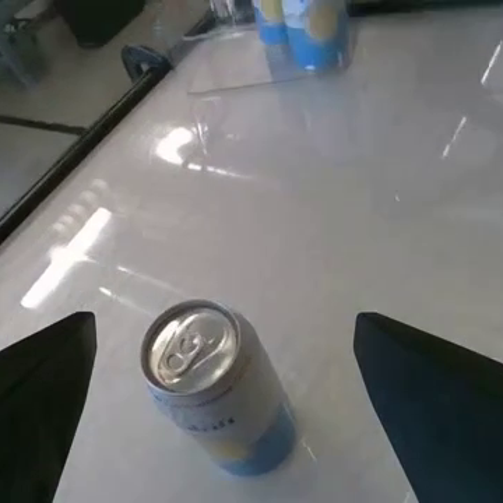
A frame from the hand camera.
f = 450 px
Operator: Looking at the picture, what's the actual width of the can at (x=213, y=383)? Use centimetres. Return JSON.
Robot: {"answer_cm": 5.9}
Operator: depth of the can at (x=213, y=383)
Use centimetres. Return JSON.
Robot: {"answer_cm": 21.2}
